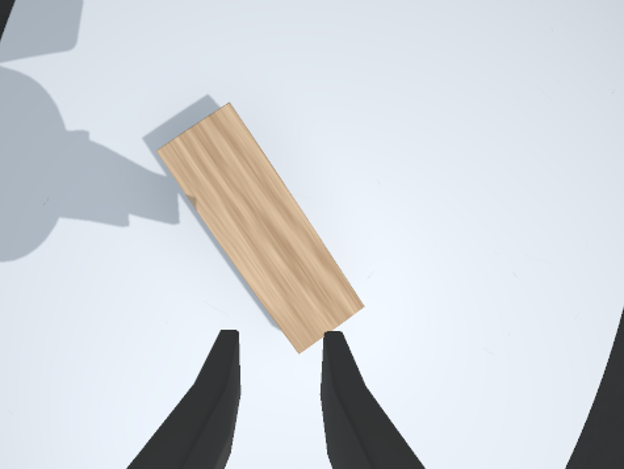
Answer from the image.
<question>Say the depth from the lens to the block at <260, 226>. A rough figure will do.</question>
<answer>The camera is 21 cm from the block at <260, 226>.</answer>
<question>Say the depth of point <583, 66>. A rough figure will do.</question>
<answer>The camera is 30 cm from point <583, 66>.</answer>
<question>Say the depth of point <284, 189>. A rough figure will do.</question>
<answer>The camera is 21 cm from point <284, 189>.</answer>
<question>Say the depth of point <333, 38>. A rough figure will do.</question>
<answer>The camera is 25 cm from point <333, 38>.</answer>
